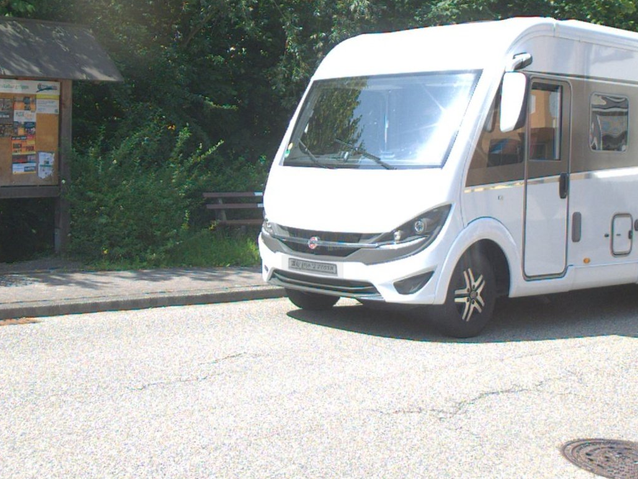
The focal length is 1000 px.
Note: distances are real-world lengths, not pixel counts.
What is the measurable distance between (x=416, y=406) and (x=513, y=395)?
82cm

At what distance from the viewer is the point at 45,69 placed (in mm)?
10895

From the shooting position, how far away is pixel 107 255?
1157 cm

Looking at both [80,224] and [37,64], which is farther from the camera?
[80,224]

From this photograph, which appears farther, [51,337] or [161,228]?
[161,228]

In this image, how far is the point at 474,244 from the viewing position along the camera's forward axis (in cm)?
844

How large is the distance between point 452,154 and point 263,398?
5.01 meters

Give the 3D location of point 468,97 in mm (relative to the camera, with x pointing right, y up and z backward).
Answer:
(1708, 1556, -11496)

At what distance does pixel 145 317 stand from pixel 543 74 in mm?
4074

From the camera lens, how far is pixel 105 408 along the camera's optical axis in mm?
5632

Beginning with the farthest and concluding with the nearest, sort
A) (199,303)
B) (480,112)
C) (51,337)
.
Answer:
(480,112) > (199,303) > (51,337)

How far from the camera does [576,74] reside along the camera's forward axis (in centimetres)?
923

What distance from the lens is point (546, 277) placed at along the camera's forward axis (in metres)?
9.10

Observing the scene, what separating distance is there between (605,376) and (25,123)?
7.20 metres

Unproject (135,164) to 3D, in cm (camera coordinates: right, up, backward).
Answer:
(-259, 101, -1401)

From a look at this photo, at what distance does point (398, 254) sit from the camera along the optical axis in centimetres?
869

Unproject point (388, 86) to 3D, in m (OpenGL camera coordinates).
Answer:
(0.69, 1.44, -9.92)

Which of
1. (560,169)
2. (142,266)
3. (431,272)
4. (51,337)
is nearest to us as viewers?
(51,337)

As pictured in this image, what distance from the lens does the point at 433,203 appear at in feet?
28.2

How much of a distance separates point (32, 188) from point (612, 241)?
642 cm

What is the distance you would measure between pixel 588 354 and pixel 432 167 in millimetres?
2002

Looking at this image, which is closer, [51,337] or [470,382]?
[470,382]

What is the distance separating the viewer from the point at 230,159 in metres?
17.6
